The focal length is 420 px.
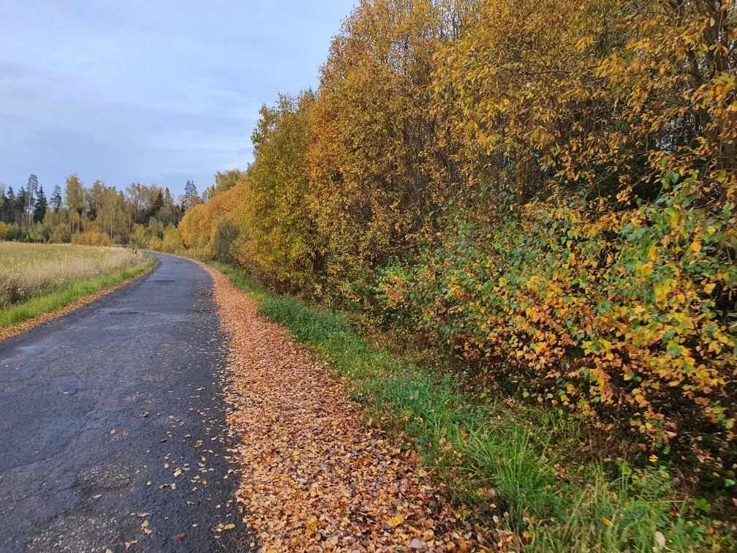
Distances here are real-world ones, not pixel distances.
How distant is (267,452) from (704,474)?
4178 mm

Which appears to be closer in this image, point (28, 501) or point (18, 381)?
point (28, 501)

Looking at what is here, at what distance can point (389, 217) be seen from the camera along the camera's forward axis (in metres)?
10.1

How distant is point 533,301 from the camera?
14.9 feet

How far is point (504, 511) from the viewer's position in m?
3.38

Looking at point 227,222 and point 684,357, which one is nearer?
point 684,357

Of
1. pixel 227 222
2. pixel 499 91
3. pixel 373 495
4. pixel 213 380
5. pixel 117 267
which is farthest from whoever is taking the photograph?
pixel 227 222

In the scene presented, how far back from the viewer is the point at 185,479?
3.99 m

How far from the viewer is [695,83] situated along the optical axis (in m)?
4.44

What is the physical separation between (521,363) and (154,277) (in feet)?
85.2

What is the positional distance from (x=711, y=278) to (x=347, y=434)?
157 inches

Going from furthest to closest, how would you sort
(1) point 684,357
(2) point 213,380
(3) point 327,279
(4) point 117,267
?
1. (4) point 117,267
2. (3) point 327,279
3. (2) point 213,380
4. (1) point 684,357

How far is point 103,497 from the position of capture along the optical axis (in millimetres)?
3645

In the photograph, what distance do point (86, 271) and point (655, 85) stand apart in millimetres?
23095

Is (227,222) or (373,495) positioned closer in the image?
(373,495)

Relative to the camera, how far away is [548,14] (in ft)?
22.1

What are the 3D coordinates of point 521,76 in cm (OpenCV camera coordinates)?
(205, -267, 557)

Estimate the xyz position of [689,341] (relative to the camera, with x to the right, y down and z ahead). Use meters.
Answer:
(2.87, 0.59, 3.73)

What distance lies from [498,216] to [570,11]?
338 cm

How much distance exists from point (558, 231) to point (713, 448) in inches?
100

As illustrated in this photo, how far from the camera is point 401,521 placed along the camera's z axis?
11.4ft

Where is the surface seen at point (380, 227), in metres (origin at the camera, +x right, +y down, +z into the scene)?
(0.30, -1.23, 10.34)

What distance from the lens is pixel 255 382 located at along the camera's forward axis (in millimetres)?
7039
